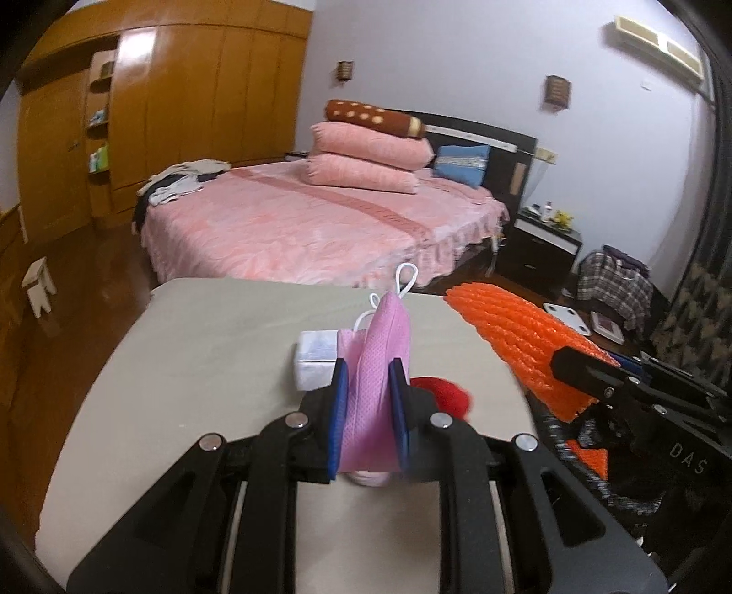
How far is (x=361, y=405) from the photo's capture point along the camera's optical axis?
10.1 cm

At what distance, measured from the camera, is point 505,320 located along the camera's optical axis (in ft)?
0.515

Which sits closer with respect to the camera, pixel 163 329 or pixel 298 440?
pixel 298 440

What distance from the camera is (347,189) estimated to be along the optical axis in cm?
131.4

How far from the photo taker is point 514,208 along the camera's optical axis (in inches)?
72.47

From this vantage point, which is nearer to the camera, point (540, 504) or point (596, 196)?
point (540, 504)

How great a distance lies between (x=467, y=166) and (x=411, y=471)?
6.835 ft

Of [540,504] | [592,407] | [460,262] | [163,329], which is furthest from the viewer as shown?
[460,262]

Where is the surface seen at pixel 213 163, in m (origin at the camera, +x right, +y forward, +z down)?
(-1.031, 1.504, -0.913)

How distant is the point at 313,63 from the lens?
2498 mm

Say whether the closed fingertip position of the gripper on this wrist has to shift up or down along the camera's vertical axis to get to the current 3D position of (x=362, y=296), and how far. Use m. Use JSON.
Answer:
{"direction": "up", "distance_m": 0.041}

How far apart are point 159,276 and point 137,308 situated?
0.327 m

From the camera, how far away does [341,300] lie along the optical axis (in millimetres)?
457

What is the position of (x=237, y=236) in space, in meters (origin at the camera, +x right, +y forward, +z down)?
(-0.364, 0.712, -0.177)

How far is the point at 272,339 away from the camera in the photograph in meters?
0.359

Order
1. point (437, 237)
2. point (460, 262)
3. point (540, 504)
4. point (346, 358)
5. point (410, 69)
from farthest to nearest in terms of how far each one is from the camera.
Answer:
point (410, 69)
point (460, 262)
point (437, 237)
point (346, 358)
point (540, 504)

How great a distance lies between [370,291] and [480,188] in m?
1.672

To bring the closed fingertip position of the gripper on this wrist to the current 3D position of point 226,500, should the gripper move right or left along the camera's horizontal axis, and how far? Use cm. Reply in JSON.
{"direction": "left", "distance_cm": 3.7}

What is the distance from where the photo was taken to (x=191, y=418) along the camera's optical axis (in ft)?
0.776

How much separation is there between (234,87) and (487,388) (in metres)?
3.428

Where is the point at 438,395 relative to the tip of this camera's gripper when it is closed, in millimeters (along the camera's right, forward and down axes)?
(67, 121, 56)

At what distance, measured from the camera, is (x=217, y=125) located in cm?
227.0

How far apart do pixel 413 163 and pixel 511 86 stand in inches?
51.38

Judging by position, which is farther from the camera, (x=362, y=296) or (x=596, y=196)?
(x=596, y=196)

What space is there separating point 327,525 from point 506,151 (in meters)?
2.292

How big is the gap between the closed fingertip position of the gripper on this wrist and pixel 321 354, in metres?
0.146

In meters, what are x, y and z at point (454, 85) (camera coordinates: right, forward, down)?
(0.720, 1.770, -1.810)
